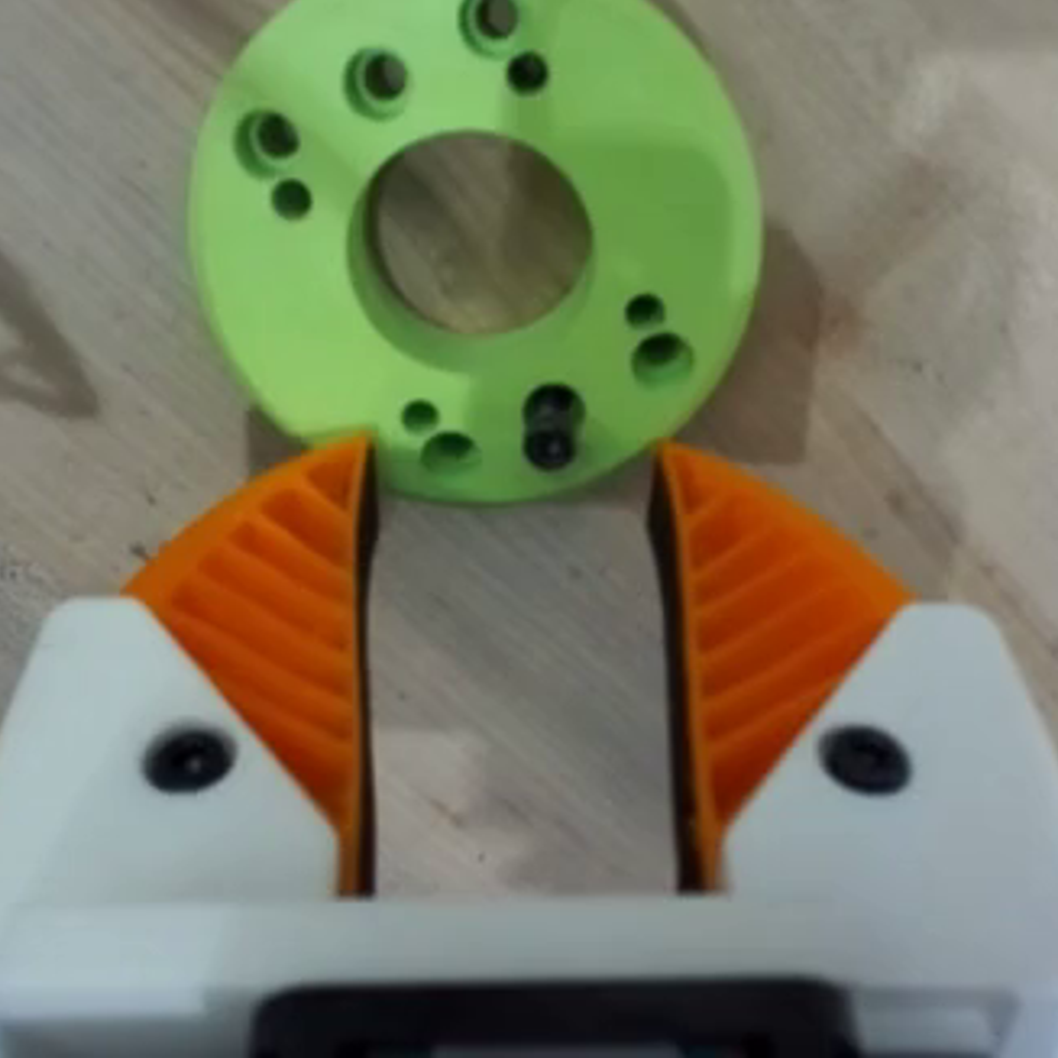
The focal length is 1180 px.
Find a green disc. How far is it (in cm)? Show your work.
Location: (470, 37)
Opposite edges: (192, 221), (758, 221)
Apparent span = 758 - 192 = 566 px
True span ≈ 9.1 cm
Distance from the camera = focal length * true span / apparent span = 1180 * 9.1 / 566 = 19.0 cm
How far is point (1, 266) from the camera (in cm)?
20.7
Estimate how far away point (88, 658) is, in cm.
13.4
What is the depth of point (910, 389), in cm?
20.7
